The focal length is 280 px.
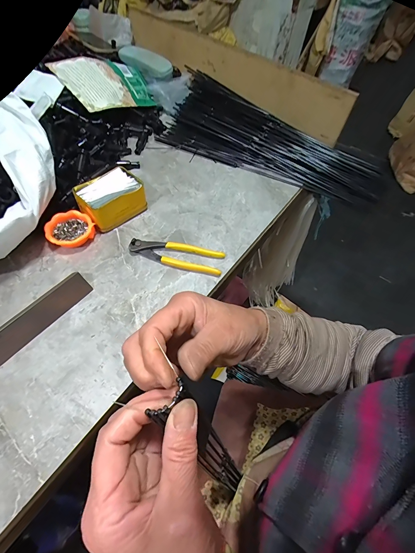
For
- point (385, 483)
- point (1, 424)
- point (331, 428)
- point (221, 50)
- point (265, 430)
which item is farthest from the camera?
point (221, 50)

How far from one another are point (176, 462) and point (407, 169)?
241.3cm

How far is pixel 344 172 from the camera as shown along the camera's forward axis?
647 millimetres

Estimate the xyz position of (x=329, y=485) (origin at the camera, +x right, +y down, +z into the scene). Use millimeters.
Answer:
(102, 175, 231)

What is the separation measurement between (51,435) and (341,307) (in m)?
1.551

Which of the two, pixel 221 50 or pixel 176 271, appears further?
pixel 221 50

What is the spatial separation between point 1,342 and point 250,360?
338mm

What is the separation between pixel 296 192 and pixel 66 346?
53.7cm

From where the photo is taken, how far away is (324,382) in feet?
1.101

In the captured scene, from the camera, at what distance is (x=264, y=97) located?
0.800 m

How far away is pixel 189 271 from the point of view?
1.567 ft

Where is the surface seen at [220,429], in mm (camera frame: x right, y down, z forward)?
(23, 261, 470)

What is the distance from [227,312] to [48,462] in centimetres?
27.9

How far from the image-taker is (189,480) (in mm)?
164

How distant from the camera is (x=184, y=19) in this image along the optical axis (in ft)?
7.125

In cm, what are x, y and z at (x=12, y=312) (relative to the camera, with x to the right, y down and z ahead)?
(-29.3, 5.4, 41.4)

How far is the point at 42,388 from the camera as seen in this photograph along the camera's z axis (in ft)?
1.173

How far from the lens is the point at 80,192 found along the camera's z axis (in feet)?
1.630

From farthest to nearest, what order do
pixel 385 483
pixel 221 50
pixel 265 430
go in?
pixel 221 50, pixel 265 430, pixel 385 483

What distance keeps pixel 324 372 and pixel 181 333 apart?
7.89 inches

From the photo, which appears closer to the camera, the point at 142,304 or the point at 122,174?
the point at 142,304

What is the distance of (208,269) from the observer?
47.3cm

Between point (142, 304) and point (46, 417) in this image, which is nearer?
point (46, 417)
